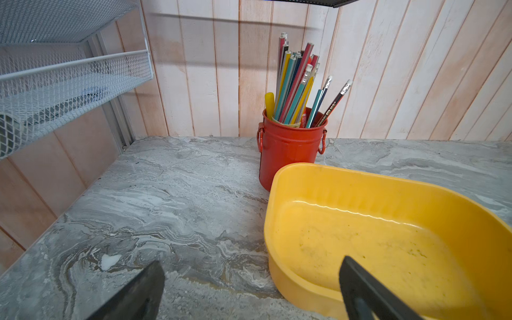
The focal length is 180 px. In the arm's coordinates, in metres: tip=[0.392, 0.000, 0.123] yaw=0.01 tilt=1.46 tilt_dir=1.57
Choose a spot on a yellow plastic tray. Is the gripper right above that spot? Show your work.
Yellow plastic tray: pixel (425, 239)
Going straight down, the gripper lands: below the image
Offset right in the image: about 0.230 m
Offset up in the image: about 0.091 m
Image right, in the arm's axes = (cos(yaw), sin(yaw)) = (cos(0.01), sin(0.01)) = (1.000, 0.010)
Image up, in the arm's axes = (-sin(yaw), cos(yaw)) = (-0.010, 1.000)
Move = offset right * image right + offset up * image up = 0.230 * (1.000, 0.010) + 0.091 * (-0.010, 1.000) = (0.229, 0.093) m
New position = tip + move = (0.392, 0.000) + (0.229, 0.093) = (0.621, 0.093) m
Length of the move = sqrt(0.229^2 + 0.093^2) = 0.247 m
Lined up (within 0.02 m)? 0.247 >= 0.02, so no
